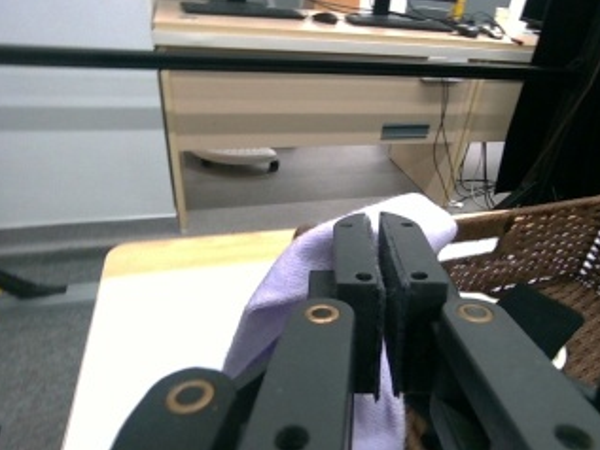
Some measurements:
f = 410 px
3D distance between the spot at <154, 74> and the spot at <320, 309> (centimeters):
141
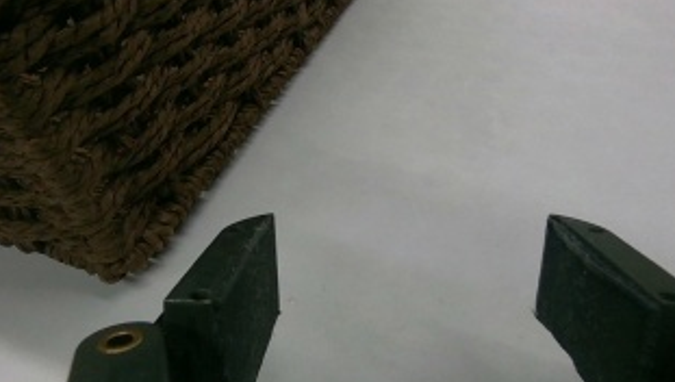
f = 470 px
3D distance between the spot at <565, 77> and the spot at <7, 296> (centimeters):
22
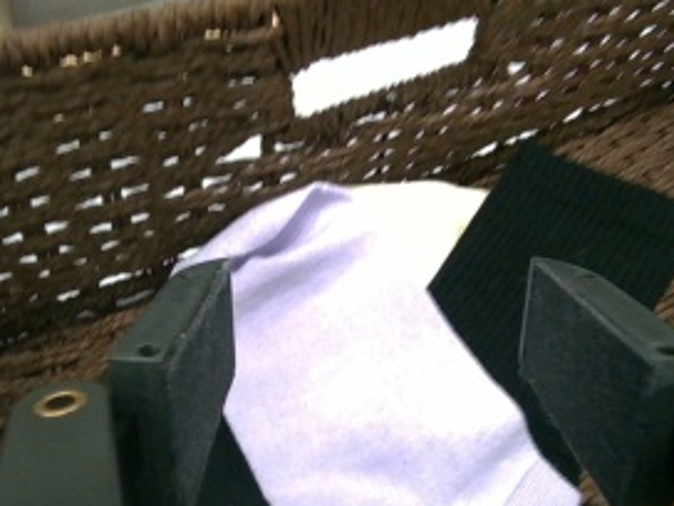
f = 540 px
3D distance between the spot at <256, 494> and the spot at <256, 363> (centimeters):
4
